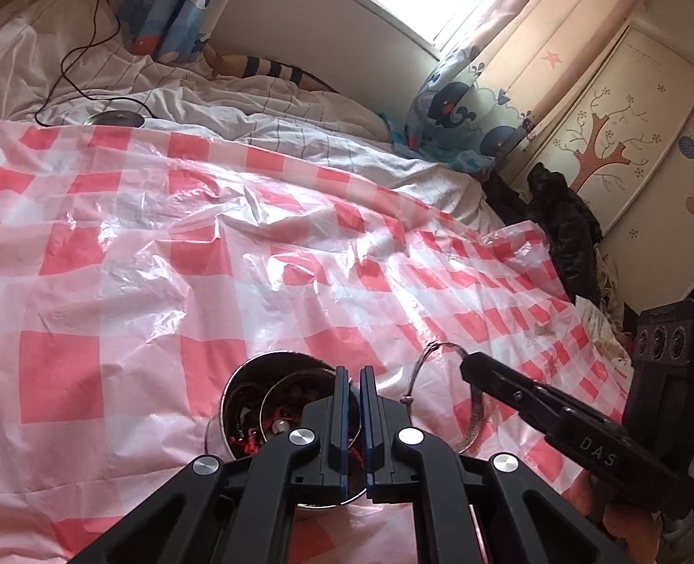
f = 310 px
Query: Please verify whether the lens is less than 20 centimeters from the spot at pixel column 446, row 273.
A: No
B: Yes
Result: A: No
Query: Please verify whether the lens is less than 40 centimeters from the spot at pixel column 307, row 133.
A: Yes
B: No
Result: B: No
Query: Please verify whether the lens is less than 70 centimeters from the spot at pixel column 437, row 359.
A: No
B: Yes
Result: B: Yes
